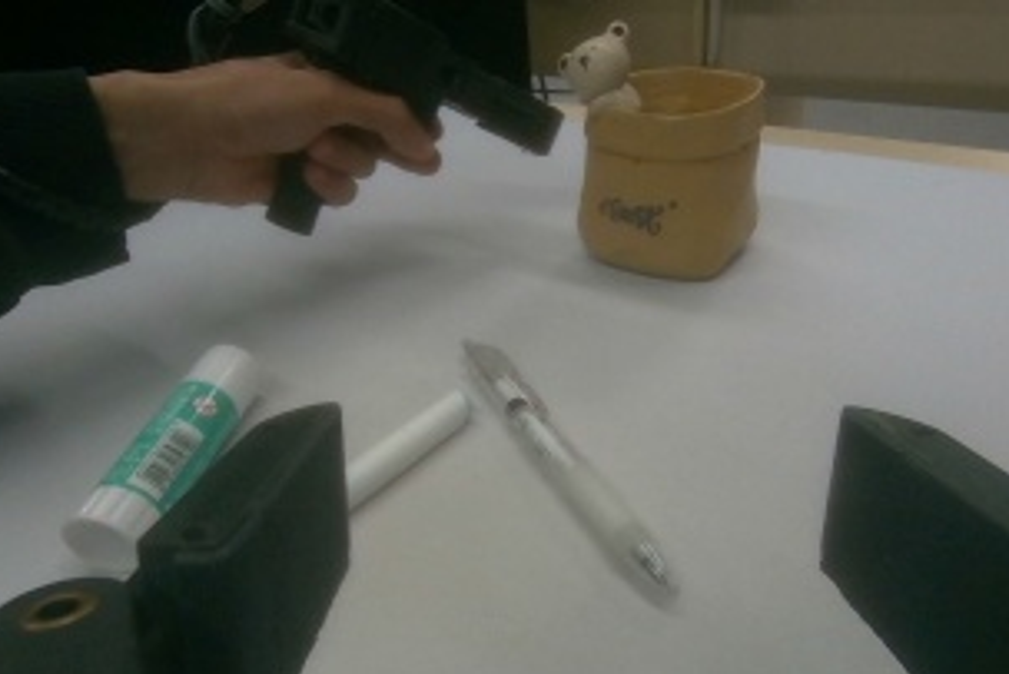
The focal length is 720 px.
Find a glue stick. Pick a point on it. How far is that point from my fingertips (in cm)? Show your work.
Where the fingertips would meet: at (576, 441), depth ≈ 11.2 cm
Glue stick: at (167, 456), depth ≈ 24.3 cm
Ahead = object depth − fingertip depth = 24.3 − 11.2 = 13.1 cm
Right of the fingertips ≈ -12.8 cm
Down from the fingertips ≈ 1.3 cm
Total distance = √(ahead² + right² + down²) = √(13.1² + (-12.8)² + 1.3²) = 18.4 cm
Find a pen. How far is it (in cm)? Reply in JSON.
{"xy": [602, 509], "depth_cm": 21.9}
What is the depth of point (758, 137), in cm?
29.5
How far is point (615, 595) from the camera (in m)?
0.20
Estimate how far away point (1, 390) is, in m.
0.33
